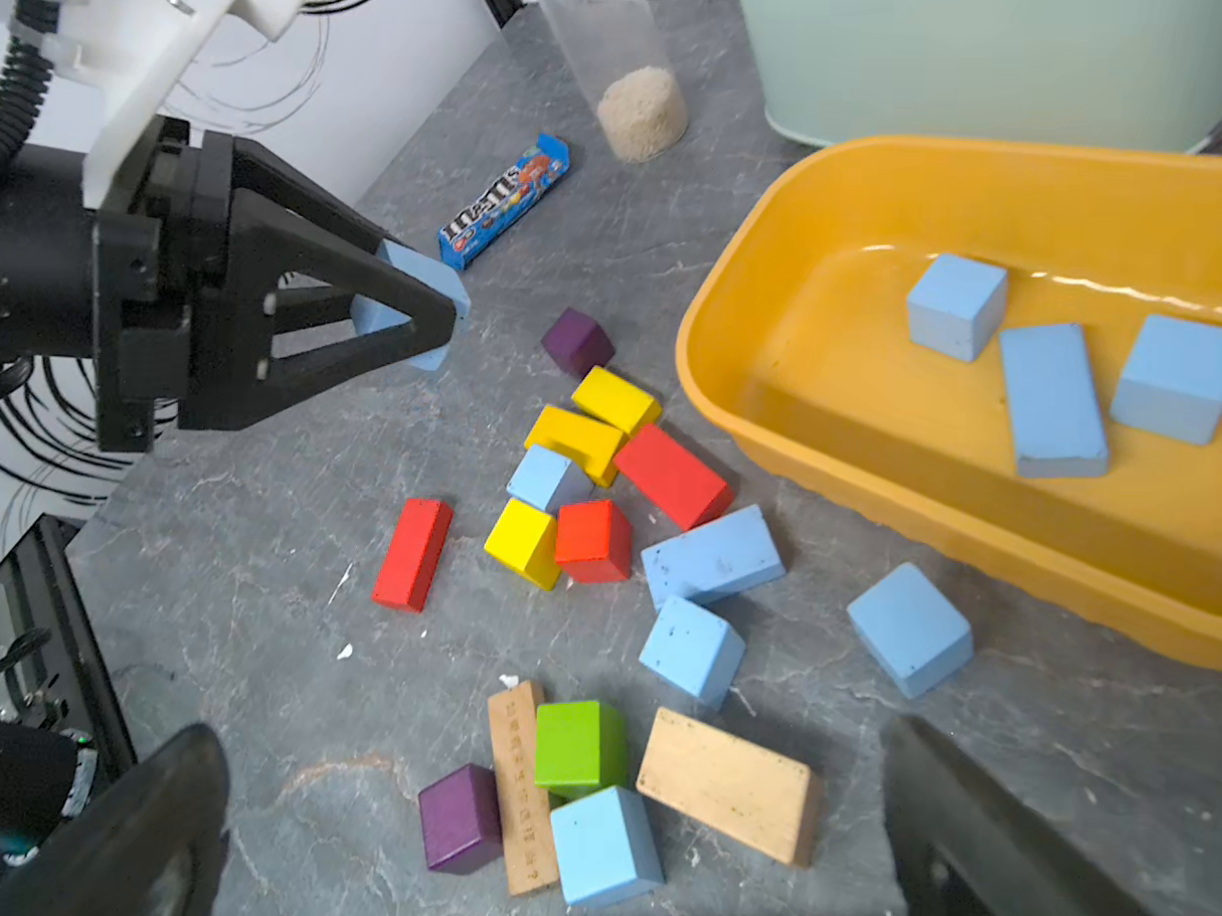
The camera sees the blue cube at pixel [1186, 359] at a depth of 10 in.
